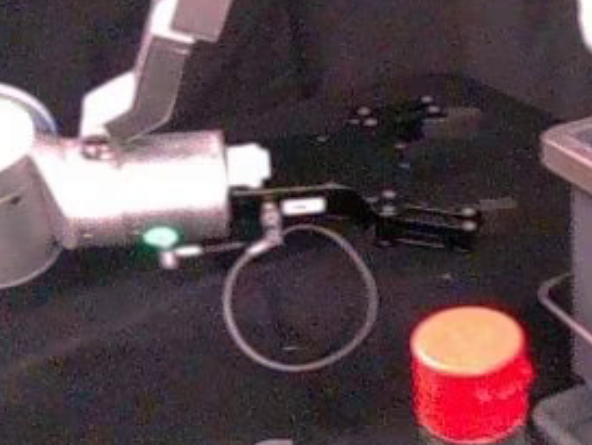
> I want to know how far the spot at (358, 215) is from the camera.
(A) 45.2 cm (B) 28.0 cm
A
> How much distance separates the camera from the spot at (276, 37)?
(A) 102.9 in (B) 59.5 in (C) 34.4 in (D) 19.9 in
C
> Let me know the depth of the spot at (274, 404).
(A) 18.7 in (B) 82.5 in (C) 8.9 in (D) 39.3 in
A
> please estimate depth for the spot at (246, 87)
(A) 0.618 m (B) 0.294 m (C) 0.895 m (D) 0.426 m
C
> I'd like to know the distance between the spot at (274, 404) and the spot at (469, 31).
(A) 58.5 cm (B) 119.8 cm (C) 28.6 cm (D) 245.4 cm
A
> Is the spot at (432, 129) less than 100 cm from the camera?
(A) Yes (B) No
A
